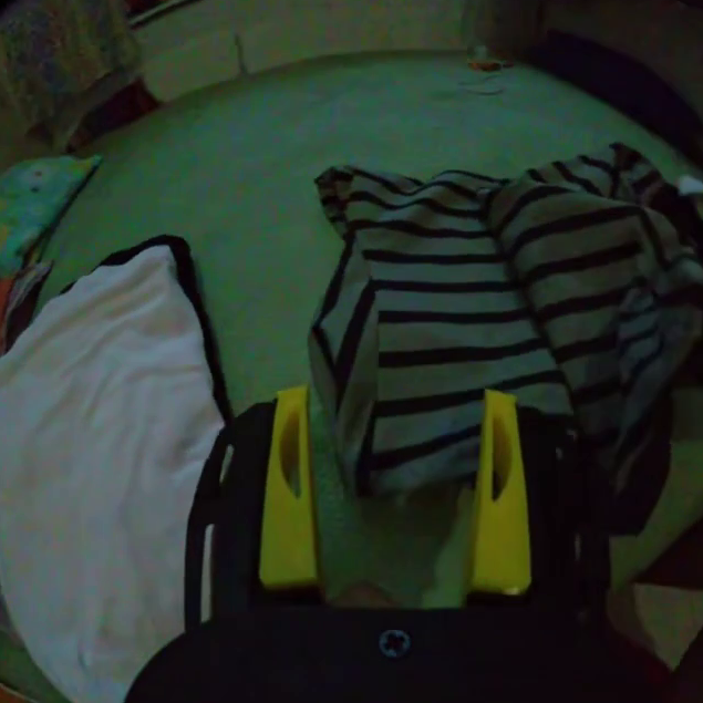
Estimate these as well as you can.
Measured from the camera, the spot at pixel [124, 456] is 242 millimeters away.
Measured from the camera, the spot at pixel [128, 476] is 235 millimeters away.
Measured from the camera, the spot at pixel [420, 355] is 313 millimeters away.
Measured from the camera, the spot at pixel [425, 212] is 400 millimeters away.
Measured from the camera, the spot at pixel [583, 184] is 325 millimeters away.
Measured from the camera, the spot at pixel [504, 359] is 300 millimeters away.
